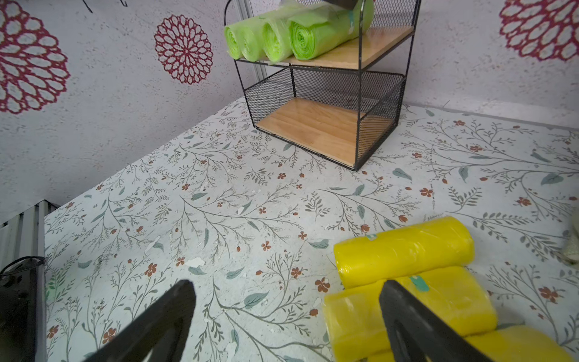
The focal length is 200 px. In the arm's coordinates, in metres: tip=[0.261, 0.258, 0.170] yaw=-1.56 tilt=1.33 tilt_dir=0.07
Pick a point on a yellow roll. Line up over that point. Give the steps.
Yellow roll: pixel (438, 300)
Spot straight below the gripper: below the picture
Offset right in the picture ≈ 0.105 m
Offset up in the picture ≈ 0.029 m
Picture right, in the arm's axes = (cos(yaw), sin(yaw)) = (cos(-1.56), sin(-1.56)) = (0.011, -1.000)
Picture up, in the arm's axes = (-sin(yaw), cos(yaw)) = (1.000, 0.011)
Move = offset right × picture right + offset up × picture up = 0.105 × (0.011, -1.000) + 0.029 × (1.000, 0.011) = (0.030, -0.105) m
New position = tip + move = (0.261, 0.258) + (0.030, -0.105) = (0.291, 0.153) m
Distance to move = √(0.030² + (-0.105)²) = 0.109 m
Lined up before the move (within 0.02 m)? 0.109 ≥ 0.02, so no
